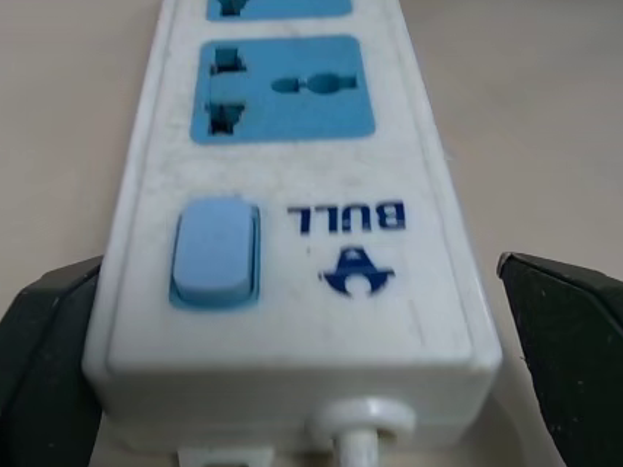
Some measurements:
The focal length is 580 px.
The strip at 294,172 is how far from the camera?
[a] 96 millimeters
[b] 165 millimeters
[a] 96 millimeters
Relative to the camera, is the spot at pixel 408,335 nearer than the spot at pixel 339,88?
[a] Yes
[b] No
[a] Yes
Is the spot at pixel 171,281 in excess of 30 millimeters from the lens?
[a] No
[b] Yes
[b] Yes
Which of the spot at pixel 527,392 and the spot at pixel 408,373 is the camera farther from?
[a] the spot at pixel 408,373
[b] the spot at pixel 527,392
[b] the spot at pixel 527,392
